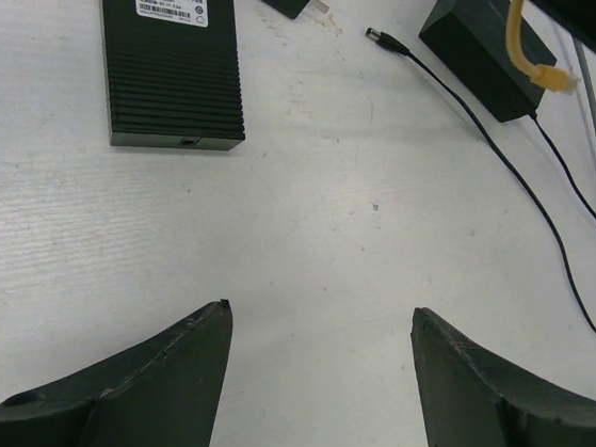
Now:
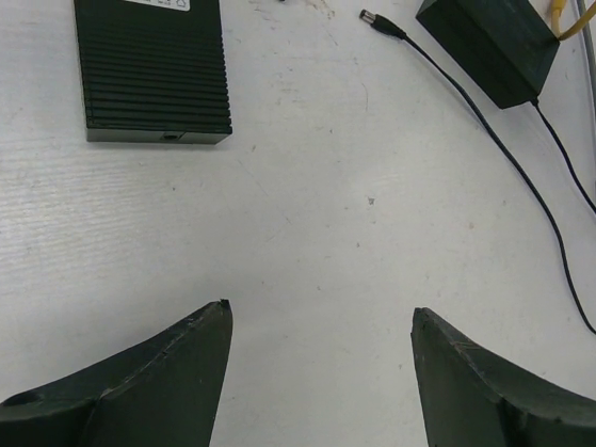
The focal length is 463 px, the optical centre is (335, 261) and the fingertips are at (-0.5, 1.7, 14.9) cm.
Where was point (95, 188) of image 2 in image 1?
[116, 189]
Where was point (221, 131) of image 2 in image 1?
[234, 137]
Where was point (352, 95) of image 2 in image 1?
[358, 107]
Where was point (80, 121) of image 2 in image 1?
[105, 126]
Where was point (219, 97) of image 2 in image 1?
[233, 106]
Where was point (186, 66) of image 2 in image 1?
[204, 77]
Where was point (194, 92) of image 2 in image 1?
[210, 100]
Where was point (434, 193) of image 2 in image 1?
[436, 201]
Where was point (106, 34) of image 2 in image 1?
[131, 47]
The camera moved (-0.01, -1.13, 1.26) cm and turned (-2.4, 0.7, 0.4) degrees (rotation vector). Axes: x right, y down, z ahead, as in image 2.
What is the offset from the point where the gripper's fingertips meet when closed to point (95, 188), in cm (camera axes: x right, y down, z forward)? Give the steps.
In image 1: (116, 189)
Lens distortion: small
Corrected for the turn = (116, 189) rotated by (2.4, -0.7, -0.4) degrees = (107, 170)
Shift in y = 170 - 188 = -18 px
Pixels from centre = 170 - 261 = -91 px
Depth = (focal length × move down - pixels from centre × move ahead) / shift = (463 × (-1.13) - (-91) × 1.26) / (-18) = (-523.19 - (-114.66)) / (-18) = -408.53 / (-18) = 22.7 cm
Right of the camera = (x - centre x) × depth / focal length = (95 - 335) × 22.7 / 463 = -11.8 cm
Down from the camera = (y - centre y) × depth / focal length = (188 - 261) × 22.7 / 463 = -3.6 cm
Offset = (right, down, depth) - fingertips = (-11.8, -3.6, 22.7) - (-0.5, 1.7, 14.9) = (-11.3, -5.3, 7.8) cm
Is that point where the fingertips would close? no
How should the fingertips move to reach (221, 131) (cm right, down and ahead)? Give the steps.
In image 1: (234, 137)
Lens distortion: small
Corrected for the turn = (234, 137) rotated by (2.4, -0.7, -0.4) degrees = (226, 116)
Shift in y = 116 - 131 = -15 px
Pixels from centre = 116 - 261 = -145 px
Depth = (focal length × move down - pixels from centre × move ahead) / shift = (463 × (-1.13) - (-145) × 1.26) / (-15) = (-523.19 - (-182.7)) / (-15) = -340.49 / (-15) = 22.7 cm
Right of the camera = (x - centre x) × depth / focal length = (221 - 335) × 22.7 / 463 = -5.6 cm
Down from the camera = (y - centre y) × depth / focal length = (131 - 261) × 22.7 / 463 = -6.4 cm
Offset = (right, down, depth) - fingertips = (-5.6, -6.4, 22.7) - (-0.5, 1.7, 14.9) = (-5.1, -8.1, 7.8) cm
Is that point where the fingertips would close? no
